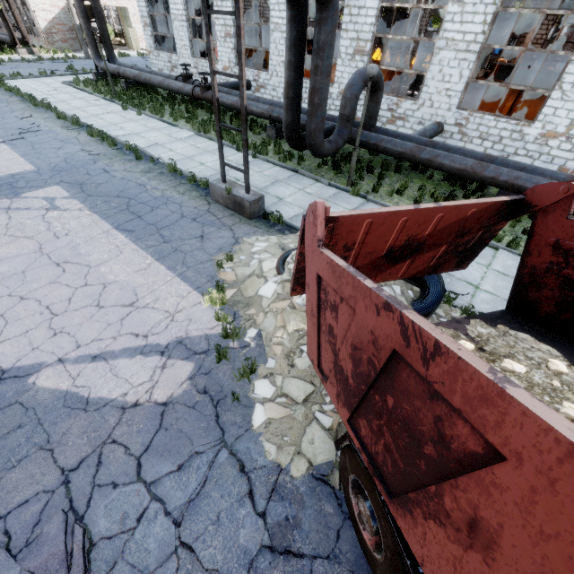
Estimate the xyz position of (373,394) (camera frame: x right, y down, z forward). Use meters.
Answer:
(0.61, 0.76, 2.03)

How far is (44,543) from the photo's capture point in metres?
3.14

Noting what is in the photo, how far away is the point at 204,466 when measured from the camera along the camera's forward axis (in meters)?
3.74

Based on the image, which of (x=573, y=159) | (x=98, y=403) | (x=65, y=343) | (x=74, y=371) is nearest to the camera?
(x=98, y=403)

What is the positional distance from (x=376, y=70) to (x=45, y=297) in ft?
32.1

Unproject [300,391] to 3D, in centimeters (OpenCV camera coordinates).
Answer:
(20, 160, 438)

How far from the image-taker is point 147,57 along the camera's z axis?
3177cm

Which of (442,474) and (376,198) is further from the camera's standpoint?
(376,198)

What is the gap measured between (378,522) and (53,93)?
2594 cm

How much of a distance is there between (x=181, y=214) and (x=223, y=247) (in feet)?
6.80

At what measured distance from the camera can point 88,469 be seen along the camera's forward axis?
12.1 ft

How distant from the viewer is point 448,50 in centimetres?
1128

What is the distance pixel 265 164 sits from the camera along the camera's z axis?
11.3 meters

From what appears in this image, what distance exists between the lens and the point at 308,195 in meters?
9.61

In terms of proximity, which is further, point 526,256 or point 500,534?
point 526,256

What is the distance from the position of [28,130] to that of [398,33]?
20.1m

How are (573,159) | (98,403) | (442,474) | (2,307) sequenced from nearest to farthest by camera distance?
(442,474) < (98,403) < (2,307) < (573,159)

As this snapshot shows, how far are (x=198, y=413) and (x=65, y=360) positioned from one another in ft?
8.31

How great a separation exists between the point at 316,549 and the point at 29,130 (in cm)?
1803

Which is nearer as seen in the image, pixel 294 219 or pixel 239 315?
pixel 239 315

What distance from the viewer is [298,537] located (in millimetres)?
3268

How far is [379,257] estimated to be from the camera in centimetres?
389

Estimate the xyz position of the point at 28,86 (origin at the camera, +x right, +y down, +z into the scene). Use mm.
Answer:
(-17102, -13248, 18969)
